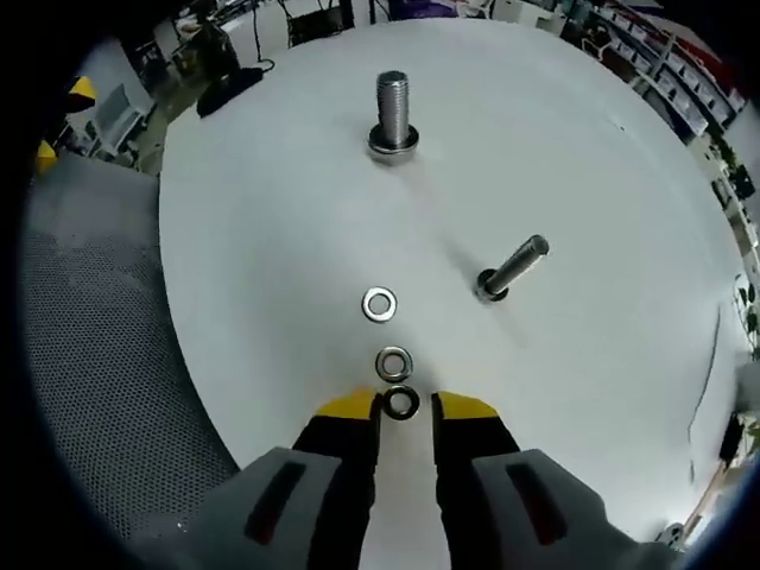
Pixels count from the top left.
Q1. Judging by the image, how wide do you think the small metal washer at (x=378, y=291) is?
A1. 1.8 cm

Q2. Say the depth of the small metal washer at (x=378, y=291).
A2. 13.9 cm

